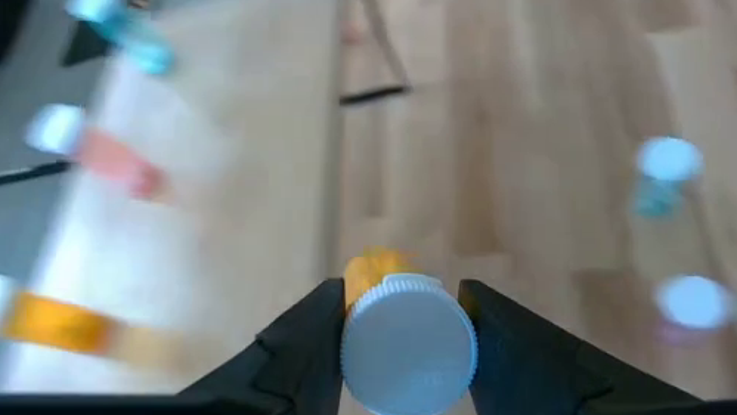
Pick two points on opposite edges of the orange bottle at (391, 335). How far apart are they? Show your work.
Actual span ≈ 2.4 cm
Endpoints: (342, 333), (477, 340)
Apparent span = √((477 − 342)² + (340 − 333)²) = 135 px
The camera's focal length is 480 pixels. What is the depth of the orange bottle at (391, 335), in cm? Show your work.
Depth = focal length × actual span ÷ apparent span = 480 × 2.4 ÷ 135 = 8.5 cm
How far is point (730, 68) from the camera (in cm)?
34.4
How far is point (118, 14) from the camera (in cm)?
30.8
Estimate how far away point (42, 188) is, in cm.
200.8
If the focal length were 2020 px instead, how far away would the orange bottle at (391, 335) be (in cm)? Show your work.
Depth = focal length × actual span ÷ apparent span = 2020 × 2.4 ÷ 135 = 35.9 cm
